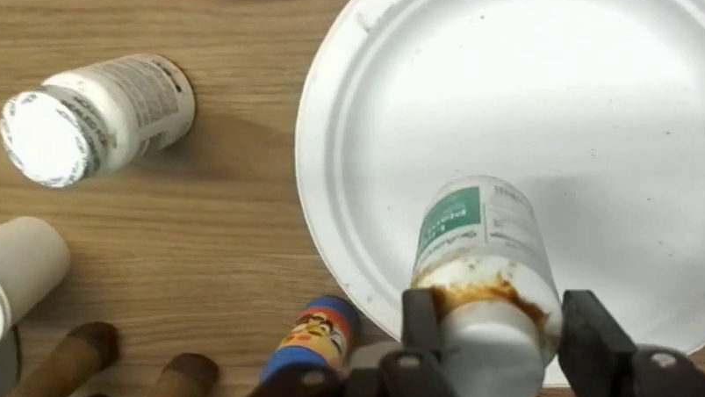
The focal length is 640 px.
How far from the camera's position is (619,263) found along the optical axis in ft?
0.978

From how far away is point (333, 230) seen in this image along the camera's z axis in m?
0.314

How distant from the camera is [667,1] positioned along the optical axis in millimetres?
252

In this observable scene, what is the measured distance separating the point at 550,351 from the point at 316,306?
198 mm

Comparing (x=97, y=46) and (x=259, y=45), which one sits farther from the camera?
(x=97, y=46)

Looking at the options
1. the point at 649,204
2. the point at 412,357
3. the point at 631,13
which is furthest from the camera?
the point at 649,204

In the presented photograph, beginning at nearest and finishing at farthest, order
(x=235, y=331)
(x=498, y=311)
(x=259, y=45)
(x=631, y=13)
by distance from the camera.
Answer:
(x=498, y=311) < (x=631, y=13) < (x=259, y=45) < (x=235, y=331)

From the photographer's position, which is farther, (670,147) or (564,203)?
(564,203)

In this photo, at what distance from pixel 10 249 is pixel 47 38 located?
4.47 inches

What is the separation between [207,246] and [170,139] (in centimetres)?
7.0

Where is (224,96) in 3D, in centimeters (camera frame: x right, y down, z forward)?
(-6.3, -5.0, 32.8)

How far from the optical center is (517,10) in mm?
274

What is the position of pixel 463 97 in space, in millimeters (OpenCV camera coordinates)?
(50, -46, 294)

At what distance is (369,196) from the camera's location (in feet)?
1.045

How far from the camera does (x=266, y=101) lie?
323mm

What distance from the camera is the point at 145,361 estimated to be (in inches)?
16.05

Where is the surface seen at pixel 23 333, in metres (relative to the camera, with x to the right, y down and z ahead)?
(-0.216, 0.089, 0.428)

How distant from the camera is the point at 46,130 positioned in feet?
0.859

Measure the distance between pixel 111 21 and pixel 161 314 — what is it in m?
0.168

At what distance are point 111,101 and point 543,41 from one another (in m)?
0.182

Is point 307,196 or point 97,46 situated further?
point 97,46

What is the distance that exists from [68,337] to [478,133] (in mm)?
271

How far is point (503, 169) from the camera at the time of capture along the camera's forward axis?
0.984 ft
